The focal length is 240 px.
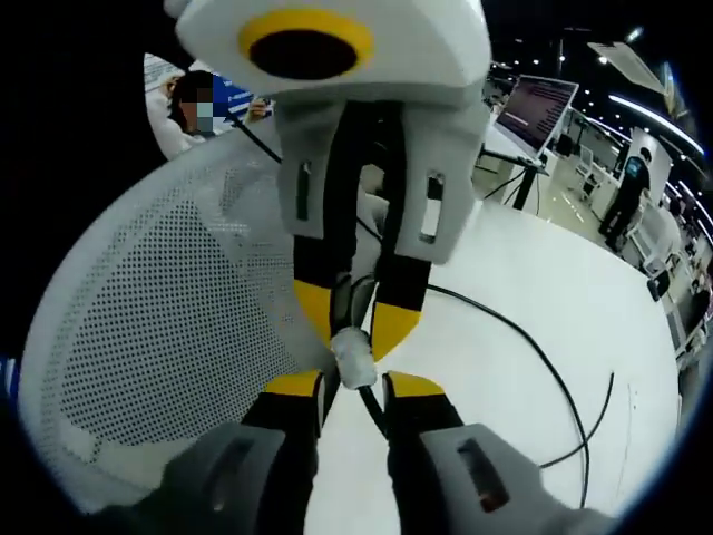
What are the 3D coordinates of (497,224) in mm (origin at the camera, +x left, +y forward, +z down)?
(-311, 444, -99)

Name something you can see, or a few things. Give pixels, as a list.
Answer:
- thin black cable (539, 352)

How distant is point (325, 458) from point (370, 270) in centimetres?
26.3

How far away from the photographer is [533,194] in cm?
144.2

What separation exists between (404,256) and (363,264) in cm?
26.2

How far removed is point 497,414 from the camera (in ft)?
0.650

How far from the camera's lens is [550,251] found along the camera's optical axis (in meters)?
0.395

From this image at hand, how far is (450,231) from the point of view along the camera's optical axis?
0.077 m

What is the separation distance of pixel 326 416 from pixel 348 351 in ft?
0.509

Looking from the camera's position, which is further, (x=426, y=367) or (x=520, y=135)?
(x=520, y=135)

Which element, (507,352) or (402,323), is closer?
(402,323)

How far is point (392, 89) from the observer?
54 millimetres

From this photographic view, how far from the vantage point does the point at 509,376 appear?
0.229 meters

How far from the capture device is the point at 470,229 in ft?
1.391

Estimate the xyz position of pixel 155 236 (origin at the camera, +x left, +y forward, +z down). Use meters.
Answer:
(0.142, 0.120, -0.023)

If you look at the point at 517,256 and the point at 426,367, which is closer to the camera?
the point at 426,367

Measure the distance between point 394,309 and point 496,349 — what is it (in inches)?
9.81

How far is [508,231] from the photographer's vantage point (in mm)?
430
